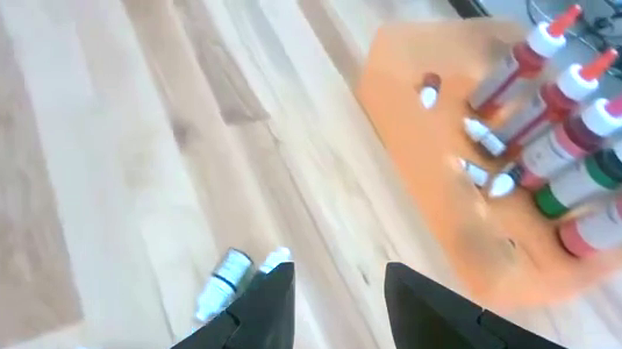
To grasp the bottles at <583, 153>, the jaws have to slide right.
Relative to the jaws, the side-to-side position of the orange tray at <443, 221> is four inches to the right.
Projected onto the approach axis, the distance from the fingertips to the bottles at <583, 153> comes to nine inches.
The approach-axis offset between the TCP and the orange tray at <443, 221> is seven inches.
